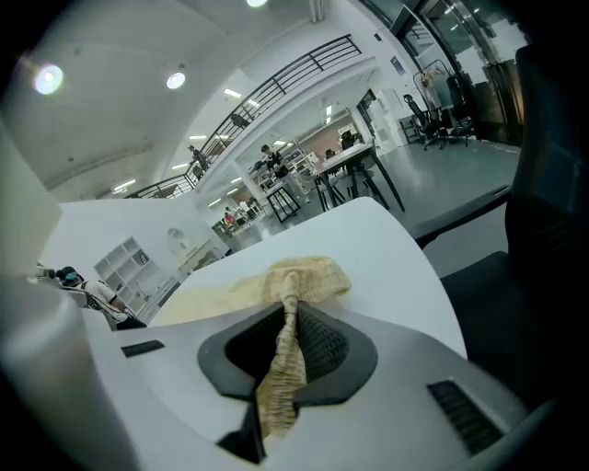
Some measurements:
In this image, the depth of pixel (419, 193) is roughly 1.30 m.
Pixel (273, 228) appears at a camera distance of 3.45 m.
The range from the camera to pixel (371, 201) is 0.29 m.
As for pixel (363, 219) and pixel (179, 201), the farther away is pixel (179, 201).
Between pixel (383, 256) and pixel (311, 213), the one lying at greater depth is pixel (311, 213).
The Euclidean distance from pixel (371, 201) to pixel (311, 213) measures 2.52 m.
